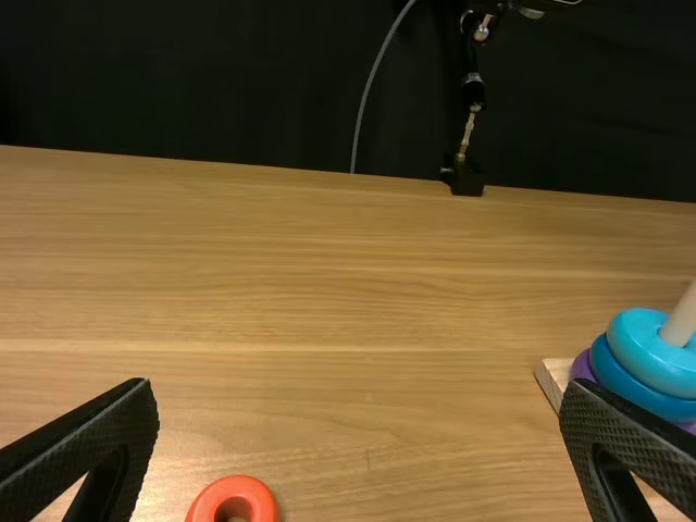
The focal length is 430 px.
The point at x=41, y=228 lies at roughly 15.5 inches from the camera.
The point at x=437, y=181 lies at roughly 25.3 inches from the camera.
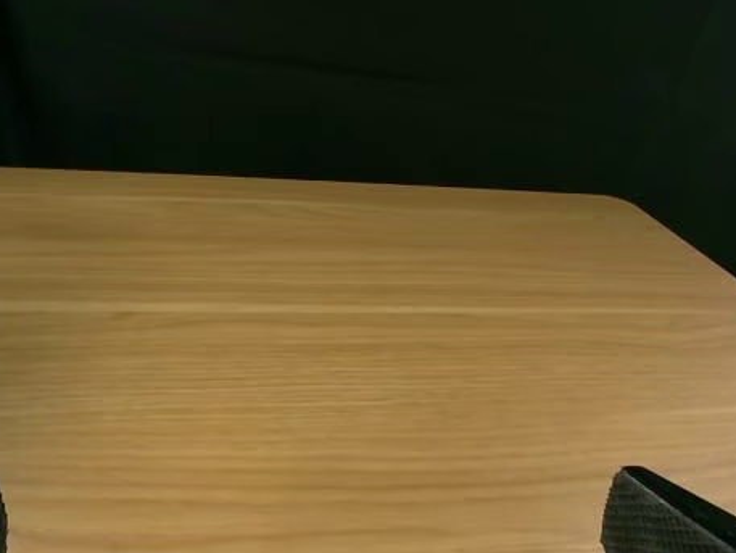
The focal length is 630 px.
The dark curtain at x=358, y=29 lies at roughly 25.6 inches from the camera.
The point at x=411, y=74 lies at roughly 26.9 inches from the camera.
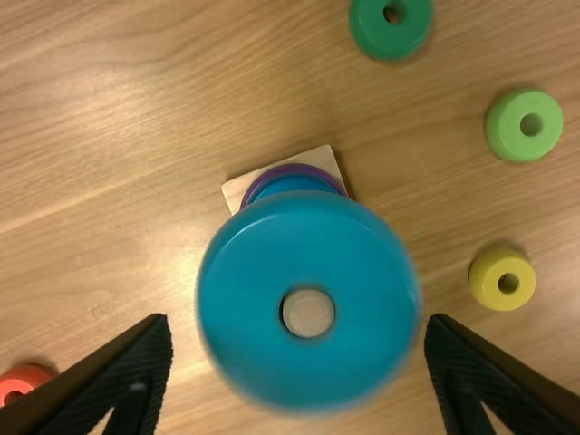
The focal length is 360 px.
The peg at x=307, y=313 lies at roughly 3.9 inches from the camera.
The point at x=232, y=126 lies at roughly 10.5 inches from the camera.
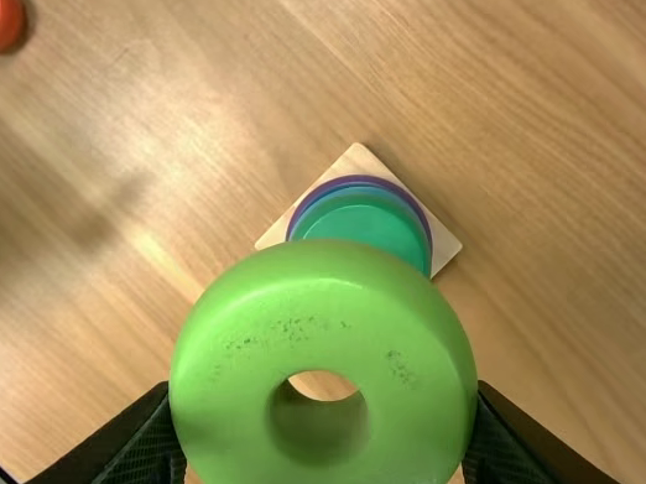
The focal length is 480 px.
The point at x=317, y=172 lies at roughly 11.3 inches from the camera.
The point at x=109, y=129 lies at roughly 11.4 inches from the camera.
